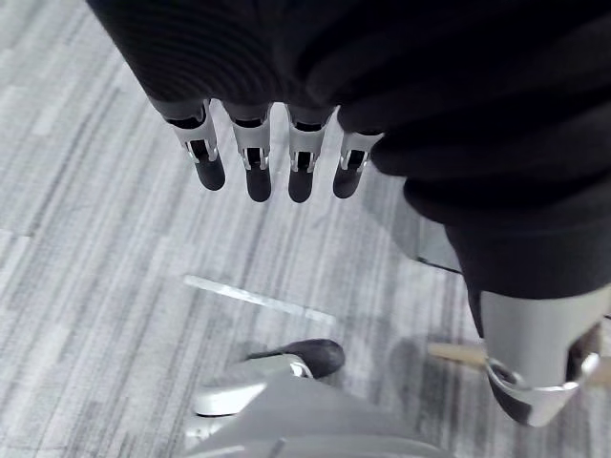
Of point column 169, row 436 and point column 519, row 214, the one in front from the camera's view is point column 519, row 214.
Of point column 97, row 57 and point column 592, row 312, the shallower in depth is point column 592, row 312.
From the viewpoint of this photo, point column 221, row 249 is 0.60 m away.
